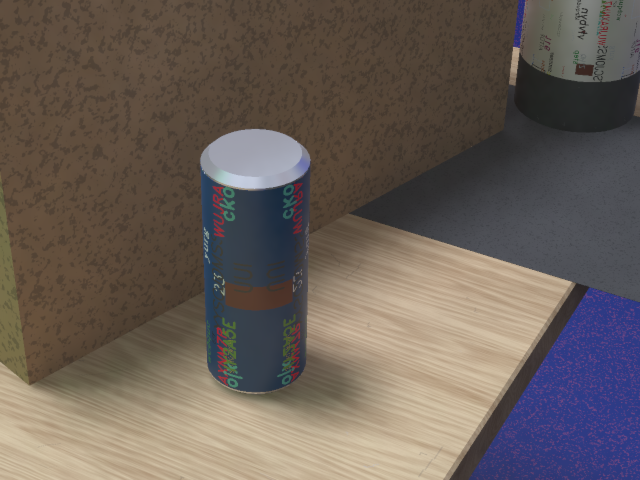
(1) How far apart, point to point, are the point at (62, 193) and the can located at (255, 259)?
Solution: The estimated distance from the can located at (255, 259) to the point at (62, 193) is 10.3 cm.
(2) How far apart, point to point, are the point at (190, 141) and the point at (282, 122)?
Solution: The estimated distance from the point at (282, 122) to the point at (190, 141) is 6.9 cm.
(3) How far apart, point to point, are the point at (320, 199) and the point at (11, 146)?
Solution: The estimated distance from the point at (11, 146) to the point at (320, 199) is 24.1 cm.
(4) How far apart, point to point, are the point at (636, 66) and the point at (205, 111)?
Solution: The estimated distance from the point at (205, 111) to the point at (636, 66) is 35.7 cm.
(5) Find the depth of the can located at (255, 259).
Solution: From where the picture was taken, the can located at (255, 259) is about 62.7 cm away.
